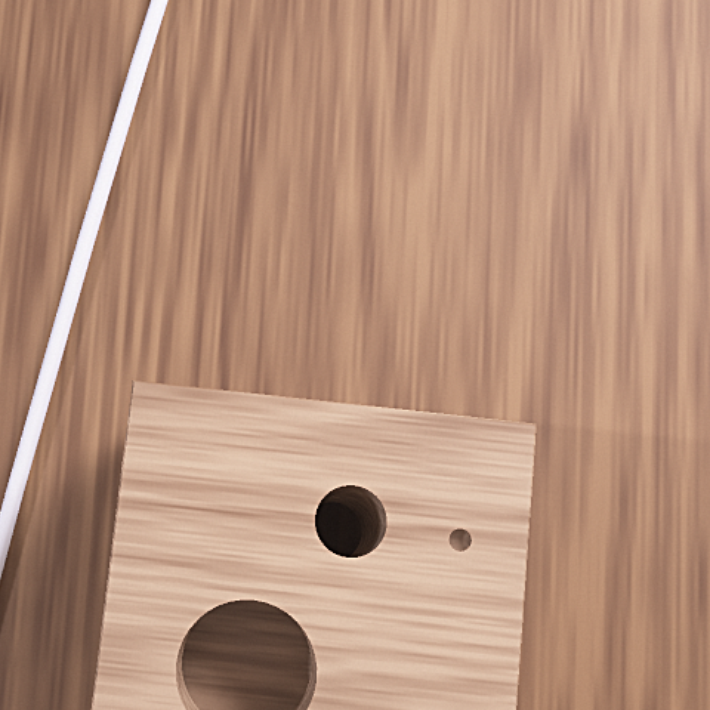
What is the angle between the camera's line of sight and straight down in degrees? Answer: 11 degrees
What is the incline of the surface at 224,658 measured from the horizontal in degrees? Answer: 0 degrees
